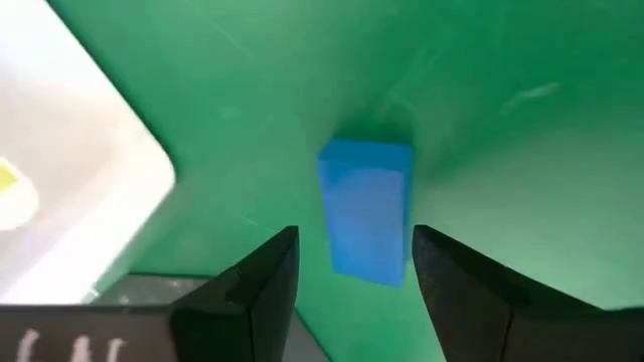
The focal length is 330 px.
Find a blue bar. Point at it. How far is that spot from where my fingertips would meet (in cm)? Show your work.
Where the fingertips would meet: pixel (354, 240), depth ~ 10.9 cm
Blue bar: pixel (367, 207), depth ~ 11.0 cm
Forward = object depth - fingertip depth = 11.0 - 10.9 = 0.1 cm
Right of the fingertips ~ 0.4 cm
Down from the fingertips ~ -1.1 cm
Total distance = sqrt(forward**2 + right**2 + down**2) = sqrt(0.1**2 + 0.4**2 + (-1.1)**2) = 1.2 cm
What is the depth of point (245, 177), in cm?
14.8
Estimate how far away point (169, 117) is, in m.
0.138
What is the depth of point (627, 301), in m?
0.121
